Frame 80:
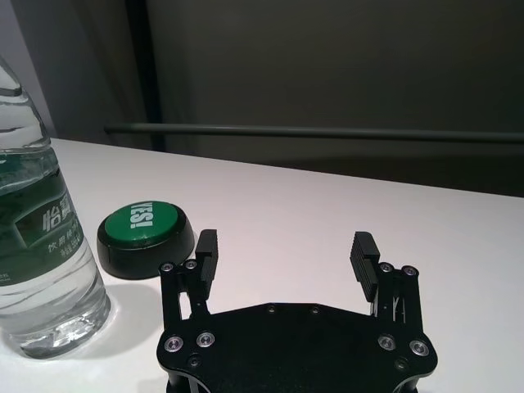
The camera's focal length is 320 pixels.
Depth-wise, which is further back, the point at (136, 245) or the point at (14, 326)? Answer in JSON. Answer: {"answer": "point at (136, 245)"}
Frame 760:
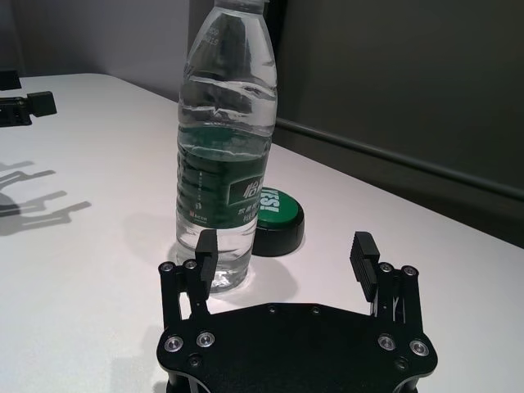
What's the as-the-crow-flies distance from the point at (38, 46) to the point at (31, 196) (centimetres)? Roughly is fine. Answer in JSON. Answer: {"answer_cm": 70}
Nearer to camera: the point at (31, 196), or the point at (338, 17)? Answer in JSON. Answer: {"answer": "point at (31, 196)"}
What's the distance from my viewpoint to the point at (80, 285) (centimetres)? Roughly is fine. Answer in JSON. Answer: {"answer_cm": 22}
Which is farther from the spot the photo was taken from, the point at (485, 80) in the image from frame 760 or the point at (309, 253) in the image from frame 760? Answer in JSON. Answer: {"answer": "point at (485, 80) in the image from frame 760"}
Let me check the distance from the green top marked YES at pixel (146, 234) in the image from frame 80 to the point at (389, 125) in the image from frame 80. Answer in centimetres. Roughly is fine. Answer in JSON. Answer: {"answer_cm": 74}
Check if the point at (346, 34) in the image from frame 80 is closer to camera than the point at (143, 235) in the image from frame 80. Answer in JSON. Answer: {"answer": false}
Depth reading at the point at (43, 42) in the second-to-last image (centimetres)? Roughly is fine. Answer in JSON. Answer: {"answer_cm": 57}
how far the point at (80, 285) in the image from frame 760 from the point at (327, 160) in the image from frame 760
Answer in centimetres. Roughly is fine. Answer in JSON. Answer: {"answer_cm": 84}
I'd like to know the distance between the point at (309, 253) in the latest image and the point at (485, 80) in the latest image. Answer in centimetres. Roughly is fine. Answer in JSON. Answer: {"answer_cm": 70}
